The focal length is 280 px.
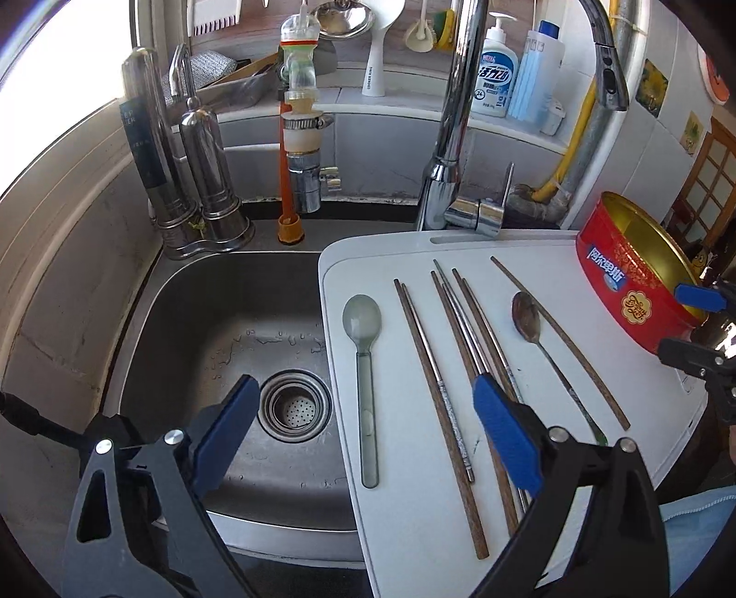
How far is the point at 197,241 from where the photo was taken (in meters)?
0.328

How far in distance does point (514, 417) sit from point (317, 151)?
0.200 m

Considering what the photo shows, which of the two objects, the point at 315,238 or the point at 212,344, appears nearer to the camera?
the point at 315,238

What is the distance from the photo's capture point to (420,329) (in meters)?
0.234

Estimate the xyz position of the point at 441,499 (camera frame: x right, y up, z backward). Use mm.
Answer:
(52, -135, -152)

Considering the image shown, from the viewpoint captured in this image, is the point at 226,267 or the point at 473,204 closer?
the point at 473,204

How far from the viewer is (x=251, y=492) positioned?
0.977ft

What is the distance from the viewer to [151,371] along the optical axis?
271mm

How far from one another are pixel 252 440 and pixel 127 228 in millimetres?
352

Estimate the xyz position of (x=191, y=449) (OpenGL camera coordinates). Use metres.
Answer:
(-0.050, -0.042, -0.061)

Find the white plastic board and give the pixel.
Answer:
[414,543]

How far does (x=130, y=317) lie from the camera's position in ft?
0.904

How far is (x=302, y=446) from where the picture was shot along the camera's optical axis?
1.158 feet

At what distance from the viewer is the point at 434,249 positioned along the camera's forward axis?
0.991 feet

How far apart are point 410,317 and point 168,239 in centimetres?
32.9

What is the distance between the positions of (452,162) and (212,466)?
314 millimetres

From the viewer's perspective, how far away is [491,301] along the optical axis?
260mm

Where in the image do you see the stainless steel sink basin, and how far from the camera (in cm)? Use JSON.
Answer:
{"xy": [221, 318], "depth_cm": 40.8}

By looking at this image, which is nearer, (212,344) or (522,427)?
(522,427)

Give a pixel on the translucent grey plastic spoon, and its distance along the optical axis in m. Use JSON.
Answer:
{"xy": [366, 368], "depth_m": 0.212}
